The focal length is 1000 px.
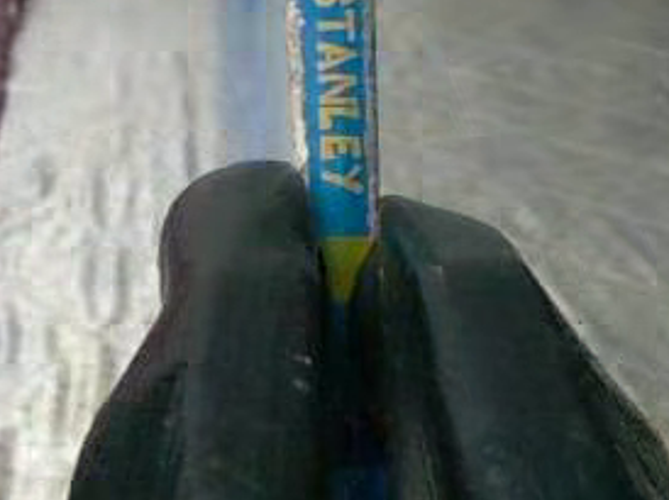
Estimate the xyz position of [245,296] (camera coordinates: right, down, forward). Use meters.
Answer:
(-0.007, 0.003, 0.073)

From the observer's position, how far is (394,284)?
0.081m

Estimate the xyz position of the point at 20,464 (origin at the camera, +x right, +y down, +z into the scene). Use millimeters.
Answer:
(-195, 132, 608)

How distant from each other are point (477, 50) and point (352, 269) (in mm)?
1103

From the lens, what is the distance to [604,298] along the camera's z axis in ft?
2.483

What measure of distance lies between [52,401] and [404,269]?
2.013 feet

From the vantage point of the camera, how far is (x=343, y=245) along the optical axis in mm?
91

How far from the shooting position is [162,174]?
900 mm

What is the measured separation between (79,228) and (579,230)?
0.421 meters

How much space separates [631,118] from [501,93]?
134 mm

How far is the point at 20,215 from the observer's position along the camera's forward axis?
0.837m

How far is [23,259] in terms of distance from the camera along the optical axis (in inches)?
30.94

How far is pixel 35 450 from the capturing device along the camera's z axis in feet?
2.026

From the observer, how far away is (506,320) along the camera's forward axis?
0.073 meters

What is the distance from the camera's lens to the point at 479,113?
39.87 inches

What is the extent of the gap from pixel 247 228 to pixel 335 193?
0.040ft

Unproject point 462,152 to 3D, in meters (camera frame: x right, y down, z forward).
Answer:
(0.120, -0.094, 0.943)
